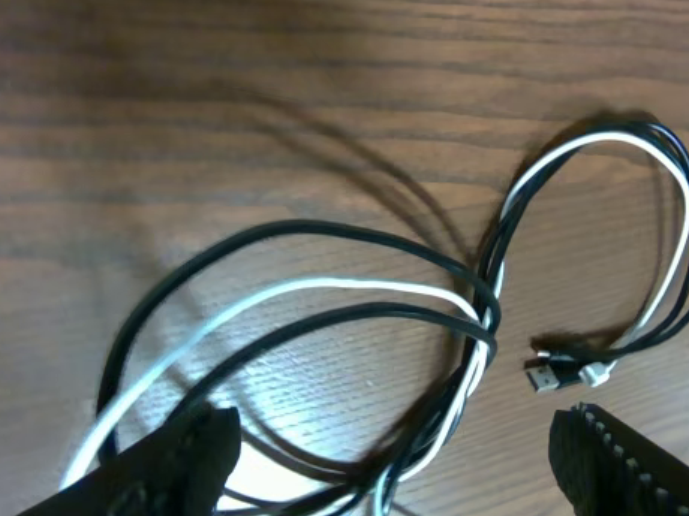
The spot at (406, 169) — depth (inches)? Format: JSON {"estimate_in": 8}
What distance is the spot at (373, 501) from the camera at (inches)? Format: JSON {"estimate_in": 9}
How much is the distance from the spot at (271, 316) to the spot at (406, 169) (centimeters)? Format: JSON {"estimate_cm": 8}
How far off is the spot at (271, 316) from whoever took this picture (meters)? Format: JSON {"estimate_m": 0.20}
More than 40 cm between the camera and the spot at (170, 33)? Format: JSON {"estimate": false}
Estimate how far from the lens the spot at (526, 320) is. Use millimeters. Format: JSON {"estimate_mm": 238}
